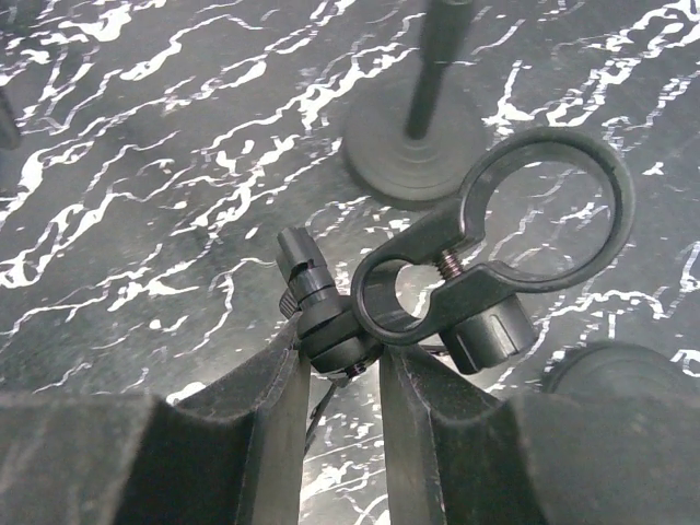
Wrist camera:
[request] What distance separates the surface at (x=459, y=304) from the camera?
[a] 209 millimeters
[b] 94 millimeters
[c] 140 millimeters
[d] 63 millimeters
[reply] b
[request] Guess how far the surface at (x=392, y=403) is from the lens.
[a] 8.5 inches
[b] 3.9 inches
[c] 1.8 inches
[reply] b
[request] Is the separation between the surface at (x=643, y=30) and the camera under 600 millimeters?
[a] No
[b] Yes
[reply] b
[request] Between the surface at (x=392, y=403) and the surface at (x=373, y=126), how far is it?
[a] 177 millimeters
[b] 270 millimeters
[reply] b
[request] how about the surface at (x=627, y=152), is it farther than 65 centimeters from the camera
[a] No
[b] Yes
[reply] a
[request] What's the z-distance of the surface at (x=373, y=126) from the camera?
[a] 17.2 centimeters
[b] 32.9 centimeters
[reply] b
